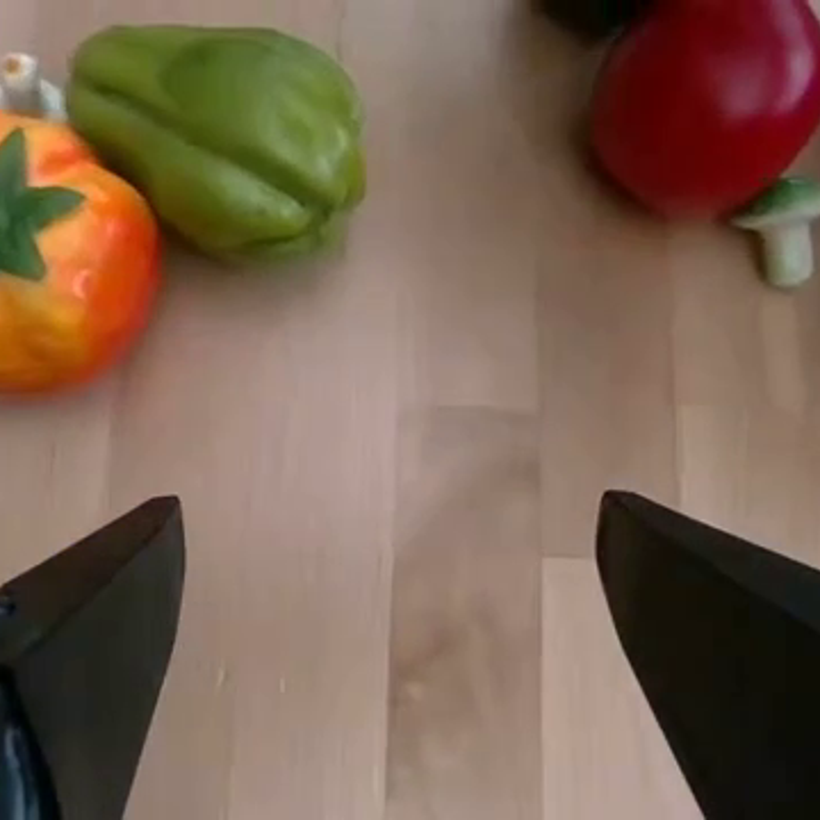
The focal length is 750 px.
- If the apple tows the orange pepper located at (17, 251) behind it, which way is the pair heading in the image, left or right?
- Right.
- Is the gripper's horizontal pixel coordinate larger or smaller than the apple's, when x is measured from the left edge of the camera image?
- Smaller.
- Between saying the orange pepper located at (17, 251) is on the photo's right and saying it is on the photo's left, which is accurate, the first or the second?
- The second.
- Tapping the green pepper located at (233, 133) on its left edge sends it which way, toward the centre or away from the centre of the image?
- Toward the centre.
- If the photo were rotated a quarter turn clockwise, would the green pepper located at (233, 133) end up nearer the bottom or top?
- Top.
